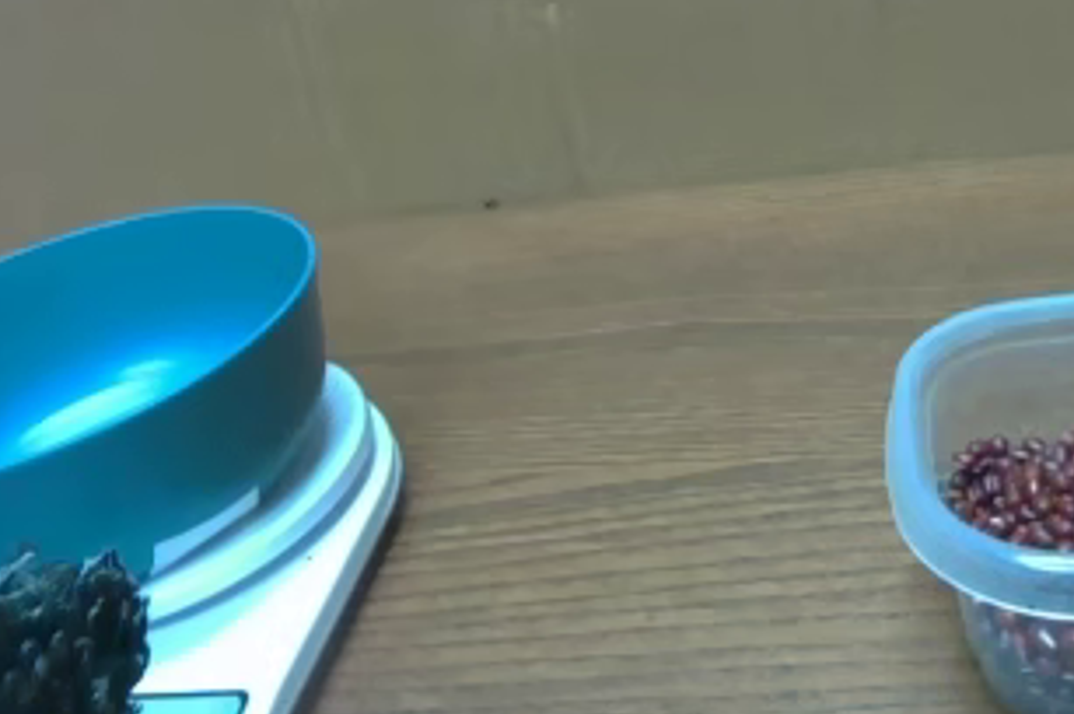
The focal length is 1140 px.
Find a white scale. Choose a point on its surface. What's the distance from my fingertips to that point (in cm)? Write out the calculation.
Where the fingertips would meet: pixel (702, 626), depth: about 9.5 cm
White scale: pixel (260, 575), depth: about 35.6 cm
Forward = object depth - fingertip depth = 35.6 - 9.5 = 26.1 cm
Right of the fingertips: about -13.9 cm
Down from the fingertips: about 8.1 cm
Straight-line distance = sqrt(forward^2 + right^2 + down^2) = sqrt(26.1^2 + (-13.9)^2 + 8.1^2) = 30.7 cm
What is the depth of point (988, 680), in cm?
31.0
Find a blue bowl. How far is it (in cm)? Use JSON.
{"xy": [64, 463], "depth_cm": 30.3}
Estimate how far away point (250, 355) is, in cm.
33.5
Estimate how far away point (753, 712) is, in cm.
31.3
